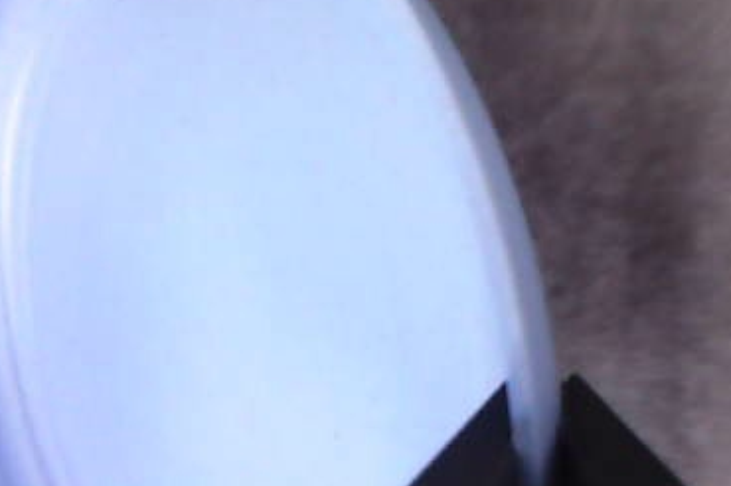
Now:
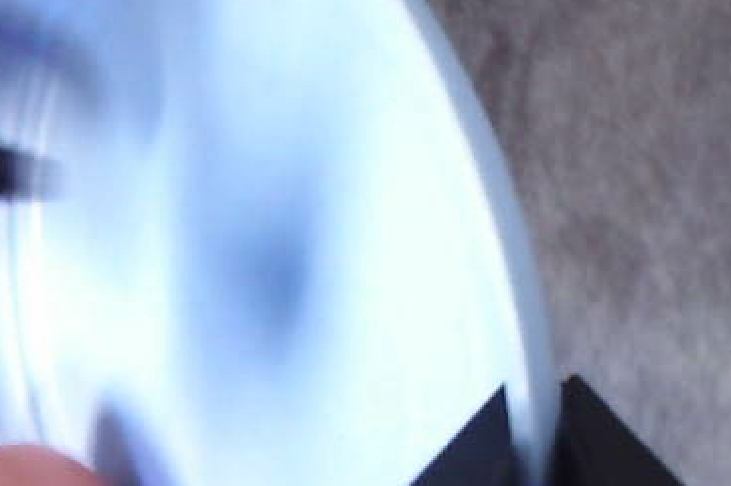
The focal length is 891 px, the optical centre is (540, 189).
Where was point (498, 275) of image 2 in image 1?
moved
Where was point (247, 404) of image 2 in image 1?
out of view
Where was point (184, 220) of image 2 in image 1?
out of view
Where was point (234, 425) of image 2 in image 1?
out of view
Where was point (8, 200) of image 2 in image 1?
out of view
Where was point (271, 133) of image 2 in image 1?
out of view
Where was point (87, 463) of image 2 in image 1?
out of view
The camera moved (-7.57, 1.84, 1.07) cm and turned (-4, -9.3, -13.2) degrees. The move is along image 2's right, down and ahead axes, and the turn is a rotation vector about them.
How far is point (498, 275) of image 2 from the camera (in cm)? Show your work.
In image 1: it moved, so can't triangulate
Depth by eye: about 9.5 cm
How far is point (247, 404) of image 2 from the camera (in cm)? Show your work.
In image 1: out of view, so can't triangulate
Depth by eye: about 17.3 cm
